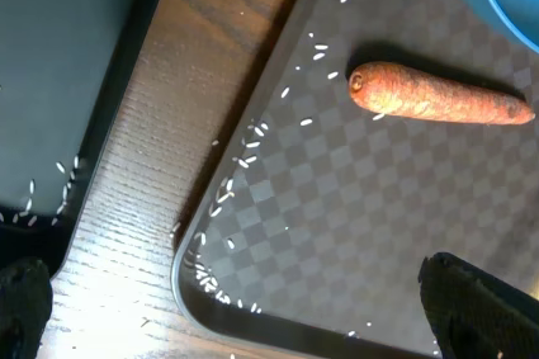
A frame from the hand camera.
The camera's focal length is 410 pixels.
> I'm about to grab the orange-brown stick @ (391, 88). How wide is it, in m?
around 0.022 m
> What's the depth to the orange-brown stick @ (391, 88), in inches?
around 8.0 in
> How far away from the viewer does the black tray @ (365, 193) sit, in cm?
around 24.9 cm
